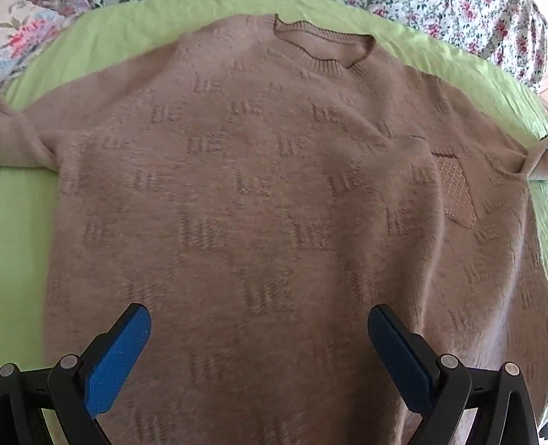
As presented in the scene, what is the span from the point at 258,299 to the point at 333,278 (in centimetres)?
4.2

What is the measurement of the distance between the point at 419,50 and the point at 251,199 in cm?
44.5

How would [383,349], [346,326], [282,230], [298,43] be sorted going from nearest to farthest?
[383,349]
[346,326]
[282,230]
[298,43]

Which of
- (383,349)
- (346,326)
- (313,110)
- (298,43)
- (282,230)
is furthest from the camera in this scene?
(298,43)

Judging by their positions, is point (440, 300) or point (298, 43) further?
point (298, 43)

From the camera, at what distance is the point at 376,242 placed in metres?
0.143

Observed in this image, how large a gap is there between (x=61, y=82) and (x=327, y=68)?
319 mm

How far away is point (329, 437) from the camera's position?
0.311 ft

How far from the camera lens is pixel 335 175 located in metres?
0.174

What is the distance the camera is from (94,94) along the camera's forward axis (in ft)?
0.646

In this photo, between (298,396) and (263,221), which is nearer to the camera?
(298,396)

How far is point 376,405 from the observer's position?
104 mm

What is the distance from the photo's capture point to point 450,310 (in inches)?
5.38

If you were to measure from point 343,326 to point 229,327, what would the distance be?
0.190ft

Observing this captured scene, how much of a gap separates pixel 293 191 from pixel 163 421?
0.151 m

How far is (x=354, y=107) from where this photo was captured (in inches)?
8.77

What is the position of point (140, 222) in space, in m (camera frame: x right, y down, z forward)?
(-0.078, 0.000, 0.139)

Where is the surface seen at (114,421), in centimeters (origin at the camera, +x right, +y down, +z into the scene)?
(-7.8, 9.9, 8.4)

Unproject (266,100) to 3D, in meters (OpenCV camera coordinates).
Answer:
(-0.005, -0.101, 0.202)

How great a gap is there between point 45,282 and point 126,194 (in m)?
0.079

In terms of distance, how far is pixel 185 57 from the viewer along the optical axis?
21.2 centimetres

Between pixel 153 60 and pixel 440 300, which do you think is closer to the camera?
pixel 440 300

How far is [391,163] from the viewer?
0.174m
